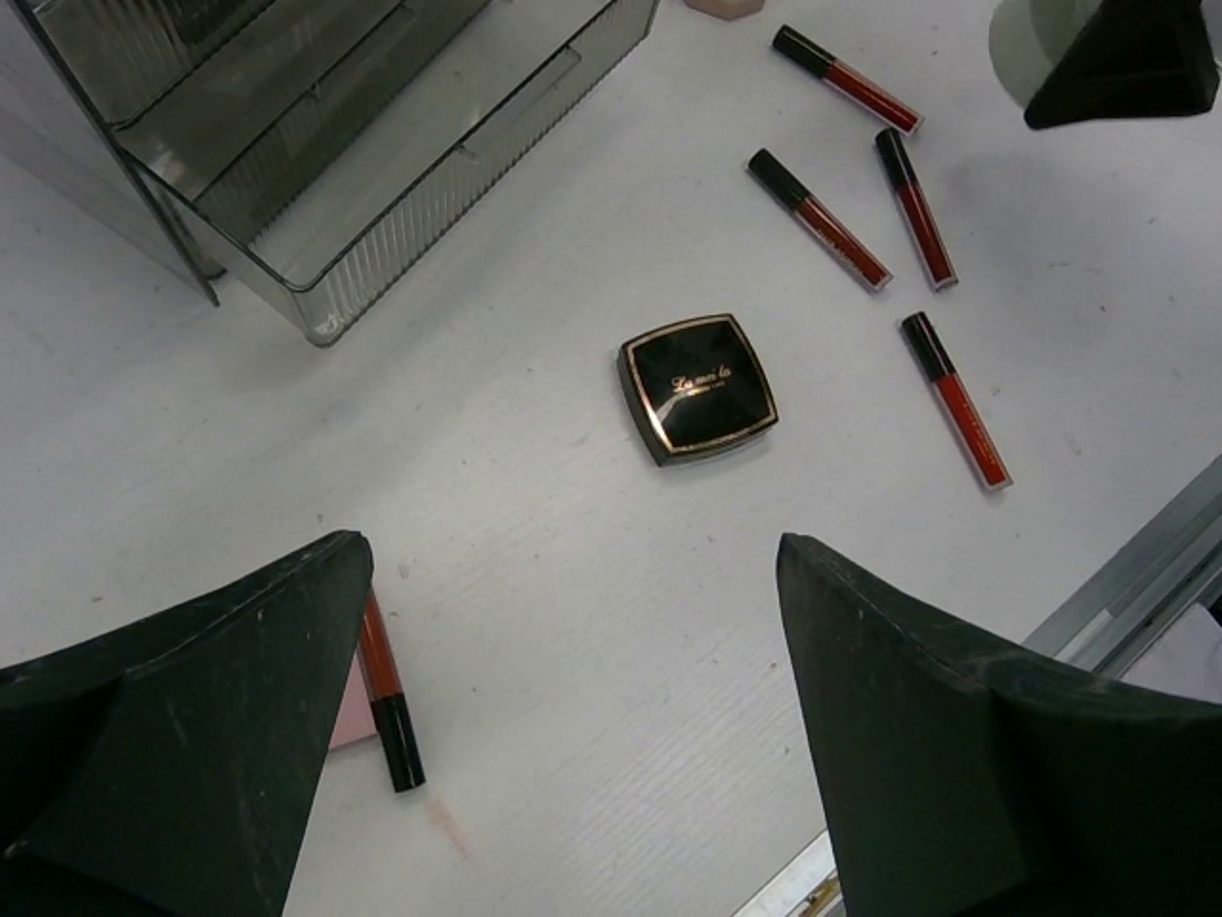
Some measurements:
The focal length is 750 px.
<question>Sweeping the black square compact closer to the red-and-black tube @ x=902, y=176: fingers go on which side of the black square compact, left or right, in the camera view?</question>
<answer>left</answer>
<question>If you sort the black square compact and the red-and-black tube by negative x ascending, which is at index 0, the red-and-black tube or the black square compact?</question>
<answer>the red-and-black tube</answer>
